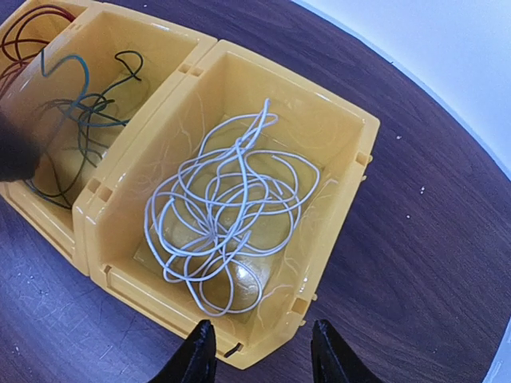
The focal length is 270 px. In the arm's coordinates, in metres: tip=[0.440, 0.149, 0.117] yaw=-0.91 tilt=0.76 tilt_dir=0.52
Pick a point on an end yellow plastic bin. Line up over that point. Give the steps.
End yellow plastic bin: at (323, 128)
Where the gripper would land: (246, 309)
Gap right in the picture ≈ 0.048 m
Gap up in the picture ≈ 0.119 m
Picture right, in the arm's axes = (cos(yaw), sin(yaw)) = (cos(-0.91), sin(-0.91)) = (0.614, -0.790)
Picture up, in the arm's axes = (-sin(yaw), cos(yaw)) = (0.790, 0.614)
Move = gap right × picture right + gap up × picture up = 0.048 × (0.614, -0.790) + 0.119 × (0.790, 0.614) = (0.123, 0.035) m
New position = tip + move = (0.440, 0.149) + (0.123, 0.035) = (0.563, 0.184) m
Distance to move = √(0.123² + 0.035²) = 0.128 m
Already lined up (within 0.02 m)? 0.128 ≥ 0.02, so no
